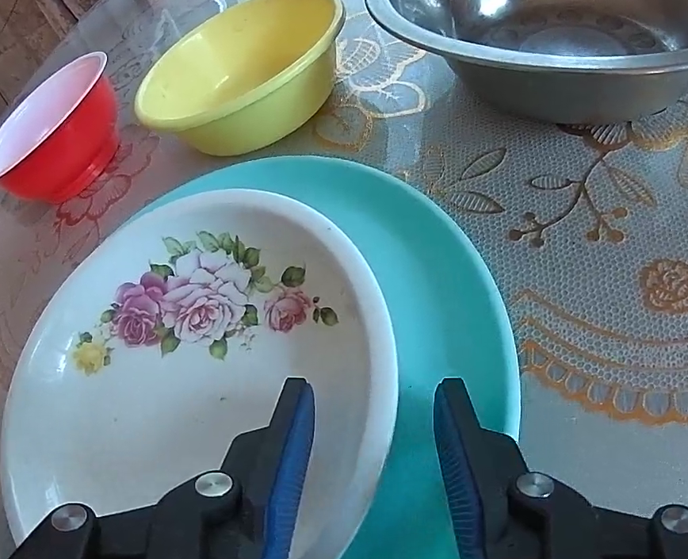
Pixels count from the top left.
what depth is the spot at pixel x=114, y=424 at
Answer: 16.2 cm
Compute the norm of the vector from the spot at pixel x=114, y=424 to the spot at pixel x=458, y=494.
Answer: 13.2 cm
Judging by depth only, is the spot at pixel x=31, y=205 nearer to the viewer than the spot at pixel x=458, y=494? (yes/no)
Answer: no
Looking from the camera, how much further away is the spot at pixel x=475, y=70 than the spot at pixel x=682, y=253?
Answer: 2.9 cm
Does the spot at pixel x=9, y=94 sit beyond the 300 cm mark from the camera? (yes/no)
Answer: no
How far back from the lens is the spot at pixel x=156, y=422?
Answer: 15.8 cm
